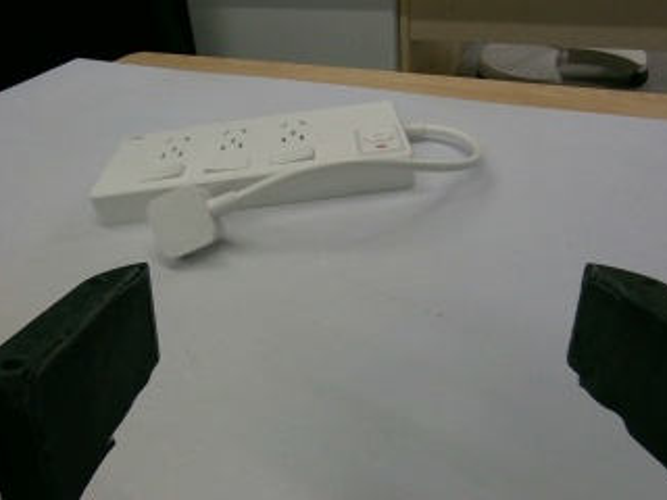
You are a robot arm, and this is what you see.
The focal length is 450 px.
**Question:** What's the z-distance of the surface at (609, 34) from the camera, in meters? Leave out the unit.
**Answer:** 1.199

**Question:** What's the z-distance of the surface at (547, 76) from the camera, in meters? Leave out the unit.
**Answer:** 1.631

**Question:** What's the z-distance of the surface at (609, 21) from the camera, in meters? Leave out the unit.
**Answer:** 1.186

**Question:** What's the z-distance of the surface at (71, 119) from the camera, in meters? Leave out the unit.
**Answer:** 0.465

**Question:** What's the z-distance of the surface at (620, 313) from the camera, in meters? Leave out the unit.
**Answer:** 0.080

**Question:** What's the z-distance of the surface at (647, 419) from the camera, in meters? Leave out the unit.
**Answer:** 0.077

